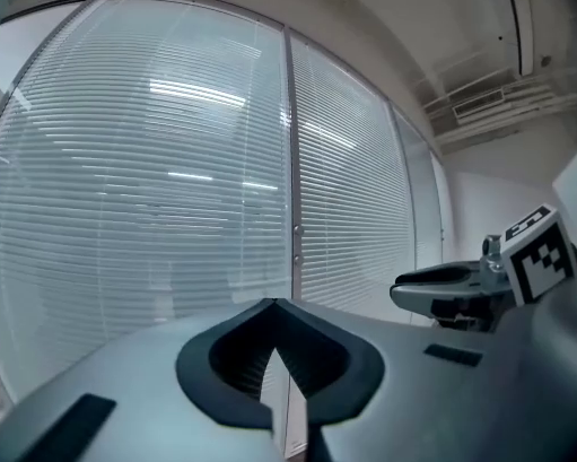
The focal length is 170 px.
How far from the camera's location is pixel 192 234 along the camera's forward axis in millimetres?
387

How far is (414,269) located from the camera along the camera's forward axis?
1120 mm

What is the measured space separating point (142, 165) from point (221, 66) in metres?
0.469

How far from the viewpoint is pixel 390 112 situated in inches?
45.58

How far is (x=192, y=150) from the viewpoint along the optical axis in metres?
0.390

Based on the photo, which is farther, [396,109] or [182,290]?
[396,109]

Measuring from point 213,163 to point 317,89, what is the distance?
677mm

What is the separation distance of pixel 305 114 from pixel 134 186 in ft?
2.173

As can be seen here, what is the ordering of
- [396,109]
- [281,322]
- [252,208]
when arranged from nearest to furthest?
[281,322], [252,208], [396,109]

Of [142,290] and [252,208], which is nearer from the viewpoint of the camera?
[142,290]

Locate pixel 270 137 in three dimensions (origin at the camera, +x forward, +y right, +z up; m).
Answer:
(0.523, -0.057, 0.316)

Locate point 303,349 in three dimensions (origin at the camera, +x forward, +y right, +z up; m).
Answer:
(0.083, 0.009, -0.064)

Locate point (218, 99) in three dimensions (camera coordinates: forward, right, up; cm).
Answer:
(42.8, -21.7, 41.8)

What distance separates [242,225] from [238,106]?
1.300 ft

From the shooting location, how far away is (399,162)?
111.1 centimetres

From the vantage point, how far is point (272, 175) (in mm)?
520

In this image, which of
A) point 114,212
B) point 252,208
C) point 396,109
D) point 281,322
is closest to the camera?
point 281,322

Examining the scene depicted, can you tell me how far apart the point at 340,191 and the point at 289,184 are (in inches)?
10.11

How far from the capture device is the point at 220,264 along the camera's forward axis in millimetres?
422

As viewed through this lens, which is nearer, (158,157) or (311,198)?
(158,157)

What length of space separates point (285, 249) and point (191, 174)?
34.6cm

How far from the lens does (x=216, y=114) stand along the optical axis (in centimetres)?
42.6

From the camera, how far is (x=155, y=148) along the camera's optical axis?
33.4 cm
